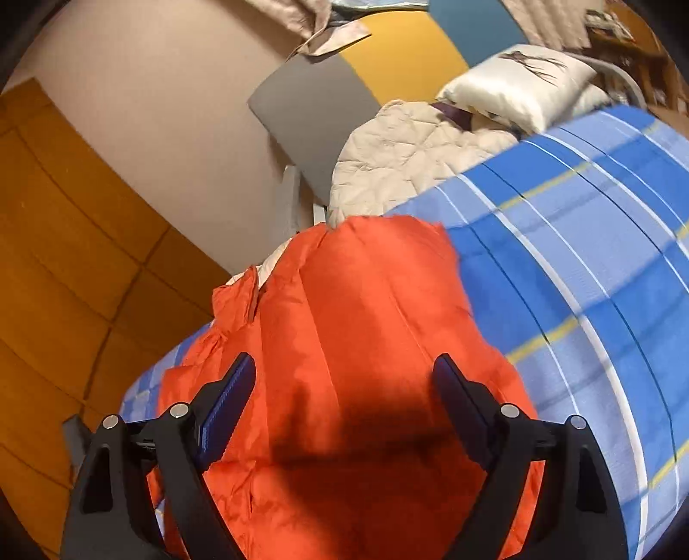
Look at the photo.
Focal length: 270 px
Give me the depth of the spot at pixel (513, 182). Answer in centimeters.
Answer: 27.4
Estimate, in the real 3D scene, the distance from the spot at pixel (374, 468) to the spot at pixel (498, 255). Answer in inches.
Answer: 8.8
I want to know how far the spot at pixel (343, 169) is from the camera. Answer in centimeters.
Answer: 70.9
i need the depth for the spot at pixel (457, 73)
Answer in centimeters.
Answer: 66.0
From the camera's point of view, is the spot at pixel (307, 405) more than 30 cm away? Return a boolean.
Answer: False
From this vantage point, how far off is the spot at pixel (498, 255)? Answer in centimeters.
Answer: 23.7
